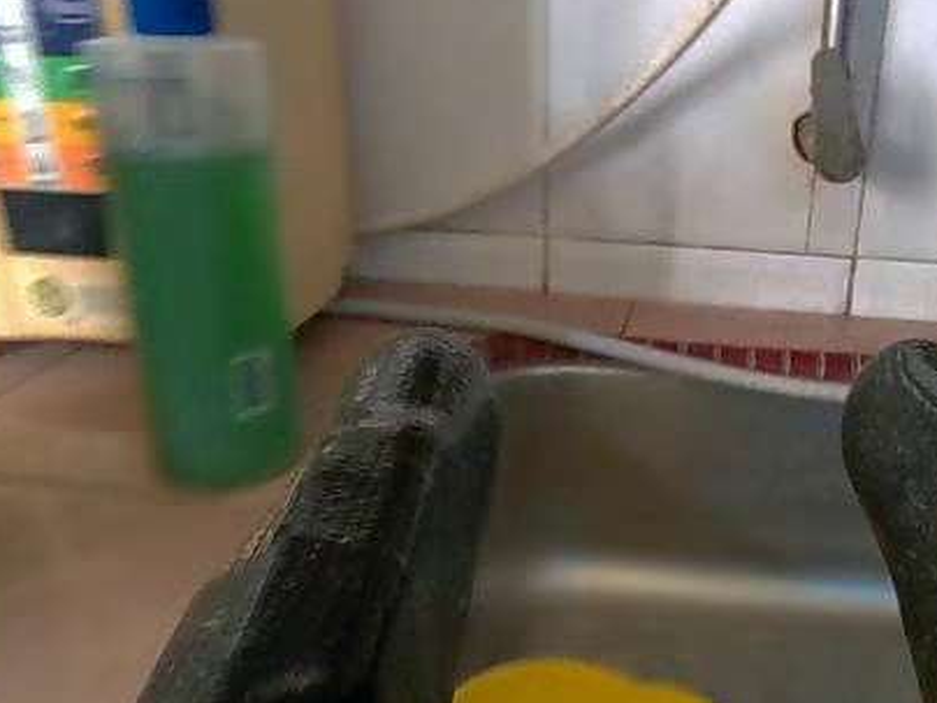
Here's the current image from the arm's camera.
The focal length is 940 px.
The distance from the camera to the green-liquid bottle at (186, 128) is 12.6 in.
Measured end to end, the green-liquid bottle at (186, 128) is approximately 6.6 in.
